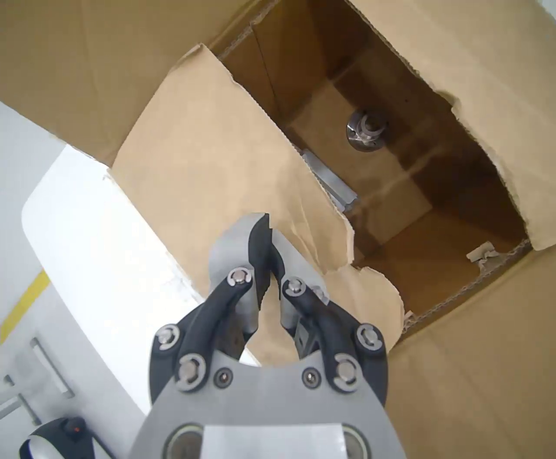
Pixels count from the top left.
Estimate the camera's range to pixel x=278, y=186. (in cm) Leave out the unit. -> 12.8
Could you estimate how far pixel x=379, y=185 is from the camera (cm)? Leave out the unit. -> 27.1
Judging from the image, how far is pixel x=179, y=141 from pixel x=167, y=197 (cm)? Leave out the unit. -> 4.1
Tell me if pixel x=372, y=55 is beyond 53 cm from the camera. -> No
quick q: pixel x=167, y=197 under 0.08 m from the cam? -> No
